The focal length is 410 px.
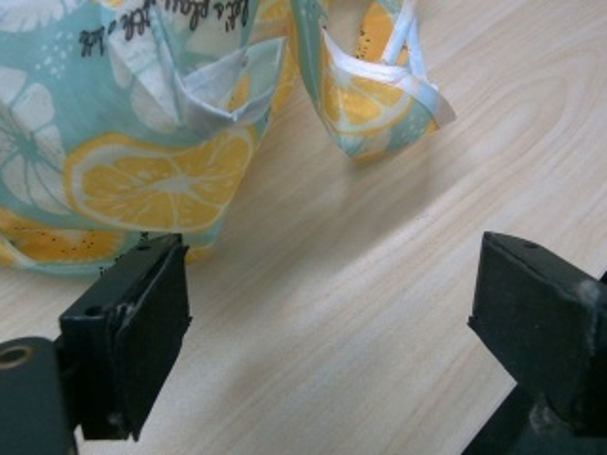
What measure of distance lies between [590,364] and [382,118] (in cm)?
10.2

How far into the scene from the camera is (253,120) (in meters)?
0.11

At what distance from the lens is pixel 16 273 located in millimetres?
149

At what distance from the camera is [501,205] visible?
0.548 feet

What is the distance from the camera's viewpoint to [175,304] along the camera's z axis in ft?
0.29

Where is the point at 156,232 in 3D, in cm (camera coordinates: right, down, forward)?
(-4.5, 0.1, 12.5)

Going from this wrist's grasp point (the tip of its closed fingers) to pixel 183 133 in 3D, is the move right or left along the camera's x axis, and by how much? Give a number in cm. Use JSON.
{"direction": "left", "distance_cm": 3.4}

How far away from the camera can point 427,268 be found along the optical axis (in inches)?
6.00

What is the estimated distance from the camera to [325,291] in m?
0.15

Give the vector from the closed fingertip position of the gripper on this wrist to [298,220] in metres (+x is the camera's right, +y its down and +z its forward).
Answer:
(-0.011, -0.009, 0.050)

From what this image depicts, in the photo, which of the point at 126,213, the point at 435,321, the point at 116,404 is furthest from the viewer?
the point at 435,321

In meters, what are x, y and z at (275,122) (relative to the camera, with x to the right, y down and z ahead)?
(-0.013, -0.049, 0.192)

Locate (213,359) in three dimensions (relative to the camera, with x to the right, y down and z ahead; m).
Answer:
(-0.030, 0.043, 0.134)

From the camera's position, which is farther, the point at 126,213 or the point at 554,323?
the point at 126,213

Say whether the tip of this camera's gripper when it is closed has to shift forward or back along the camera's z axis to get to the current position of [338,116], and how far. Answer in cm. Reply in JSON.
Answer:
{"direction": "forward", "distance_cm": 2.5}

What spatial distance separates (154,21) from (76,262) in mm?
97

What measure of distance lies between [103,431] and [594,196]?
0.19m

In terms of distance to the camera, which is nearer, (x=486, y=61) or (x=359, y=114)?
(x=359, y=114)

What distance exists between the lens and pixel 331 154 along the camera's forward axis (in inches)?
7.14

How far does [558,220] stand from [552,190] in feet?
0.05

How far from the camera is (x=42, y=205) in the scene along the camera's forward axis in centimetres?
11.8

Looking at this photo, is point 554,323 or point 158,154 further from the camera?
point 158,154

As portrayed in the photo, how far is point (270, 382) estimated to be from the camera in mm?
131

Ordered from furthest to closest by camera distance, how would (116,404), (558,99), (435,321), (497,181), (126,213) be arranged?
(558,99) → (497,181) → (435,321) → (126,213) → (116,404)

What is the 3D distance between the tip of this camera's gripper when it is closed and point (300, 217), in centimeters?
5.3

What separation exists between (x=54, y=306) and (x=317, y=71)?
0.12 metres

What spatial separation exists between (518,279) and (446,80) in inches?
6.15
